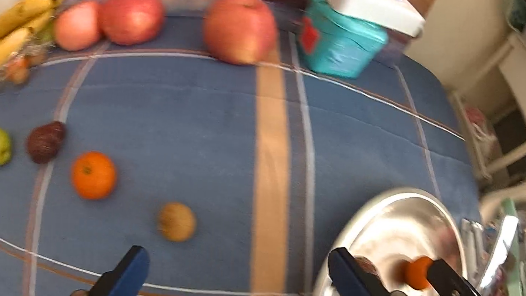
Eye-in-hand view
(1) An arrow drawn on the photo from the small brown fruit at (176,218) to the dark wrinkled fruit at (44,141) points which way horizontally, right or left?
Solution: left
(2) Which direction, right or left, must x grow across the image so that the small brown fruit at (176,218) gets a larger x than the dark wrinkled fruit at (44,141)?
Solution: right
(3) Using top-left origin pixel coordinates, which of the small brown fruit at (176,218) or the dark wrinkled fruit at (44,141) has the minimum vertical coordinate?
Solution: the dark wrinkled fruit
